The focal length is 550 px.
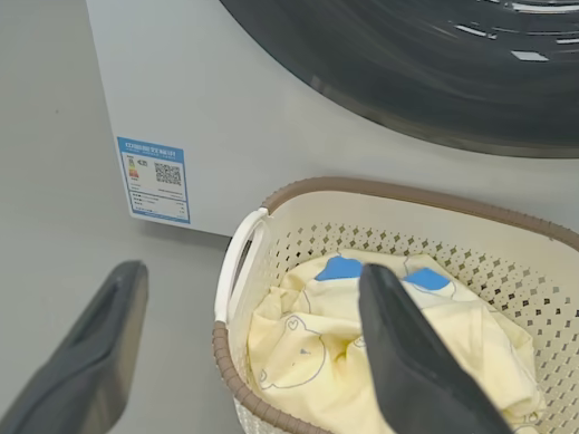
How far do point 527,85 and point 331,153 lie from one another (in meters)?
0.167

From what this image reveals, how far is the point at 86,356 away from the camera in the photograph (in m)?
0.081

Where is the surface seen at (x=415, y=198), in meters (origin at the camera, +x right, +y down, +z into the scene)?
(0.110, -0.016, 0.491)

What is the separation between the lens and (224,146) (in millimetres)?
497

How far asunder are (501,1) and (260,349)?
318mm

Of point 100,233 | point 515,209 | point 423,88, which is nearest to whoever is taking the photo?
point 423,88

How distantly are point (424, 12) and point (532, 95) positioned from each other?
0.090 metres

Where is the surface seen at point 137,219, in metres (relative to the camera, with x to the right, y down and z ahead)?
(-0.181, 0.003, 0.638)

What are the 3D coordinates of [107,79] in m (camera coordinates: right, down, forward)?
(-0.158, -0.119, 0.467)

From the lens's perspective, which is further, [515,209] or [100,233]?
[100,233]

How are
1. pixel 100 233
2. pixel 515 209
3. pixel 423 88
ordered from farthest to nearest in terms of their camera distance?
pixel 100 233, pixel 515 209, pixel 423 88

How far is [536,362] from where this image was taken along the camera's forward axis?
508 millimetres

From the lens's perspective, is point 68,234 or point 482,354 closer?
point 482,354

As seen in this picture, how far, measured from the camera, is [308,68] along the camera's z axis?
0.388m

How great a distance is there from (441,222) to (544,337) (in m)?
0.141

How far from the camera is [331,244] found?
531 mm

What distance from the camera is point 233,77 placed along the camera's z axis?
1.453 ft

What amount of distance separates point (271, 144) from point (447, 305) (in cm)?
20.1

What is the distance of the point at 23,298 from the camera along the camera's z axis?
0.553 metres

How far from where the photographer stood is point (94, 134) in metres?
0.736

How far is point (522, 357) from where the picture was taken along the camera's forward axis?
0.505 meters

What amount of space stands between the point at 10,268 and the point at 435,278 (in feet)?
1.460
